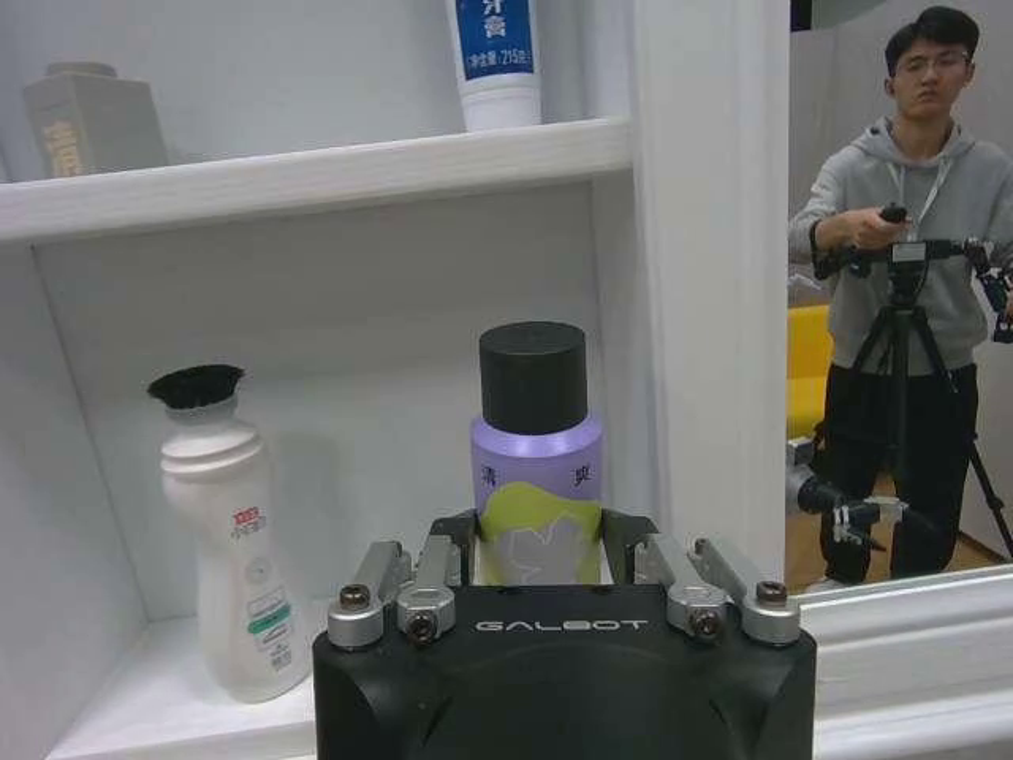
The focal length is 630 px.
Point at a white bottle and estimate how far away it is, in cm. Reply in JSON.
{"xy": [216, 467], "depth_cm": 25.2}
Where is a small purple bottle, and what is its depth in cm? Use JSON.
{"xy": [535, 439], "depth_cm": 18.4}
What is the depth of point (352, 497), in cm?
33.8
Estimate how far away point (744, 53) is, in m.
0.189
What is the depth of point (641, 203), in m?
0.203
